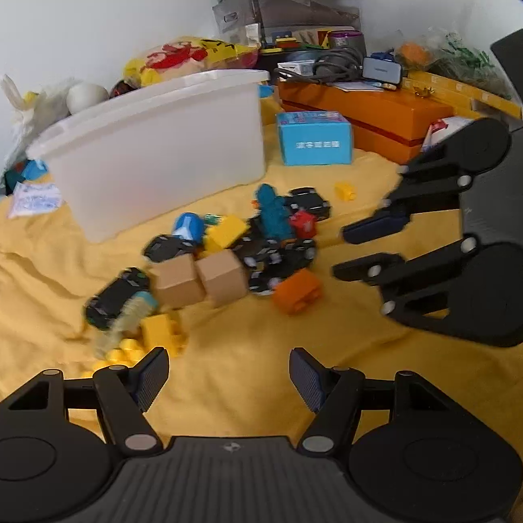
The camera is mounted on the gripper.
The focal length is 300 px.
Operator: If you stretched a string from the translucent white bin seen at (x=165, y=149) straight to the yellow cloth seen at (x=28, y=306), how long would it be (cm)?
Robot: 21.4 cm.
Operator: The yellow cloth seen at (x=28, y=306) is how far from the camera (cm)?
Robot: 25.6 cm.
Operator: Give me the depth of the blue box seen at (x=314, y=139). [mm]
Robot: 348 mm.
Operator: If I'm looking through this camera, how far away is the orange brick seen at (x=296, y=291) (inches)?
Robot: 8.2 in.
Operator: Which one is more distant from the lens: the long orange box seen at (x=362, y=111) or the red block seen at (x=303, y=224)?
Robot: The long orange box.
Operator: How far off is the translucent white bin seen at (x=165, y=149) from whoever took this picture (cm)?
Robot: 28.3 cm.
